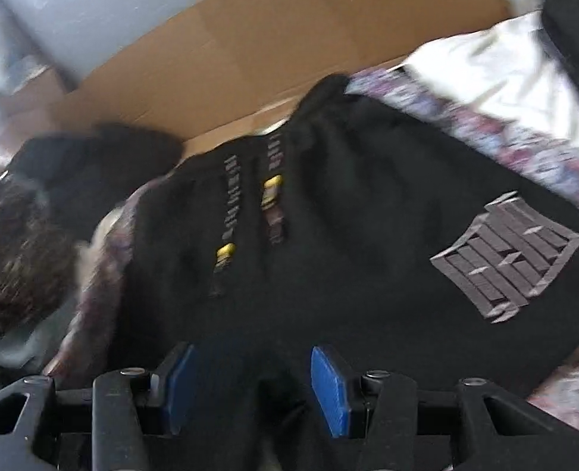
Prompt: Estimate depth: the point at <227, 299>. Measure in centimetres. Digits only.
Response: 41.3

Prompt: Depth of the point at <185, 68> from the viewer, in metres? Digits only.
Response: 0.732

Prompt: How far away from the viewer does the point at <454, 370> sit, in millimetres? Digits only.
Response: 256

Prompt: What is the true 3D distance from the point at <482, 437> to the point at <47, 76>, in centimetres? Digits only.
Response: 95.3

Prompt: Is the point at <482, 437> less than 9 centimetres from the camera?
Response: Yes.

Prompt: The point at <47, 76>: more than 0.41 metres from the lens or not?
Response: Yes.

